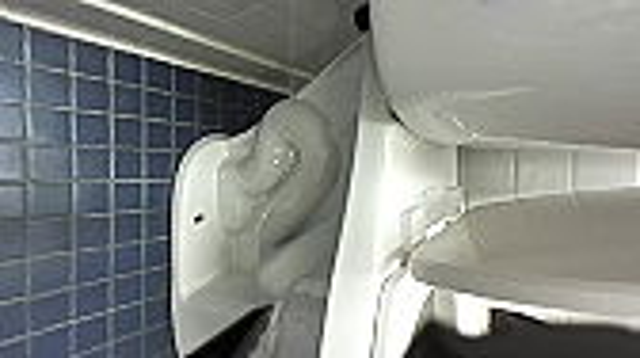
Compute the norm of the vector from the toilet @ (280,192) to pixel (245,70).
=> 0.318 m
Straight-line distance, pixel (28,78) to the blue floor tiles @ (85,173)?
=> 0.145 m
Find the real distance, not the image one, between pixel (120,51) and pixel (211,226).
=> 0.337 m
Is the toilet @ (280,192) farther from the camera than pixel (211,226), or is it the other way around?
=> pixel (211,226)
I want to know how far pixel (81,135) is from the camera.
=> 0.513 m
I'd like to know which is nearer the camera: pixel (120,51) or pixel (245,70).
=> pixel (120,51)
